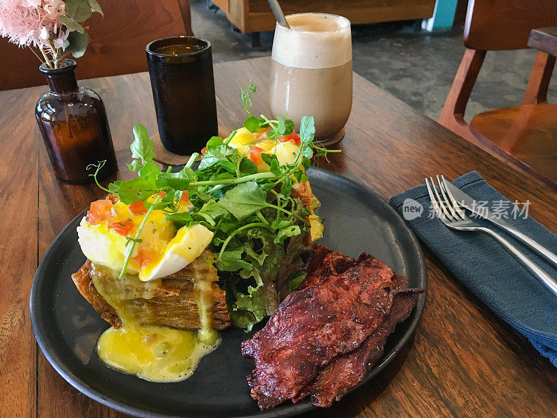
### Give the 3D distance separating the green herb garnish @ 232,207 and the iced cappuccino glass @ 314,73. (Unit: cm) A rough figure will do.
18

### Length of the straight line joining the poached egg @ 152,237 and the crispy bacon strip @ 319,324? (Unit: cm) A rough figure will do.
12

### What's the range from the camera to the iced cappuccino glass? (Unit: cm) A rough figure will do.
51

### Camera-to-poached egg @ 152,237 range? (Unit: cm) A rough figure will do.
36

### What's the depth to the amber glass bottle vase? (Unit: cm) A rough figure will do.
48

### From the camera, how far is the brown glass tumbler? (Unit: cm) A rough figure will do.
52

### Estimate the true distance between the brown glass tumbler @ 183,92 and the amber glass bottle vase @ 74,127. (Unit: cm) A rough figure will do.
10

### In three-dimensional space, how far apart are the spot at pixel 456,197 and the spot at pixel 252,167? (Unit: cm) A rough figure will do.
18

